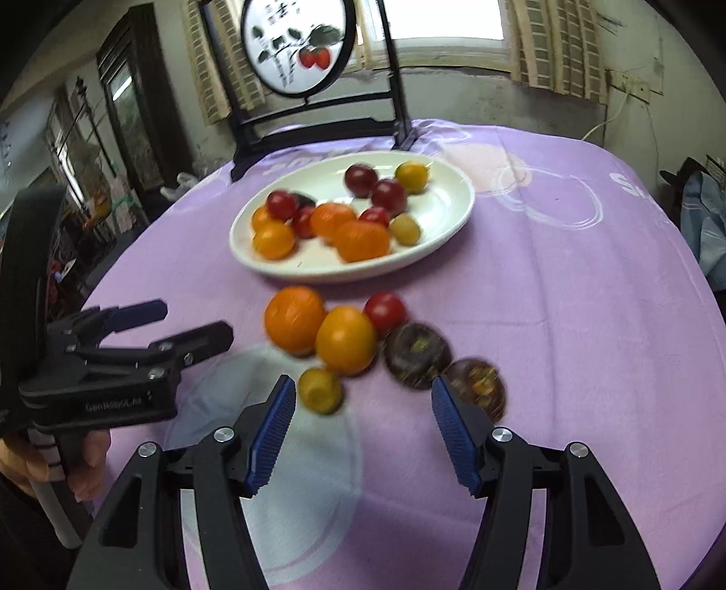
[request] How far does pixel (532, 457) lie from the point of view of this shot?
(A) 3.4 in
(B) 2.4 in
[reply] B
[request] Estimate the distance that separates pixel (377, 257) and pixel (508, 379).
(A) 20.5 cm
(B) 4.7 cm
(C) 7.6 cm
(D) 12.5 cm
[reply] D
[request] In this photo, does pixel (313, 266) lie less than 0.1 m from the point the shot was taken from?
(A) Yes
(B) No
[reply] B
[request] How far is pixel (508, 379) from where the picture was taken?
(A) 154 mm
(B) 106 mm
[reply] A
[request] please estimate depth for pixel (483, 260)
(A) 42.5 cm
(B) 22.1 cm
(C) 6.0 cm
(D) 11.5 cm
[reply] B
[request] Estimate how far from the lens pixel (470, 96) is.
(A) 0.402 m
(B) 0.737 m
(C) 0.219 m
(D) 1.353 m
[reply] B
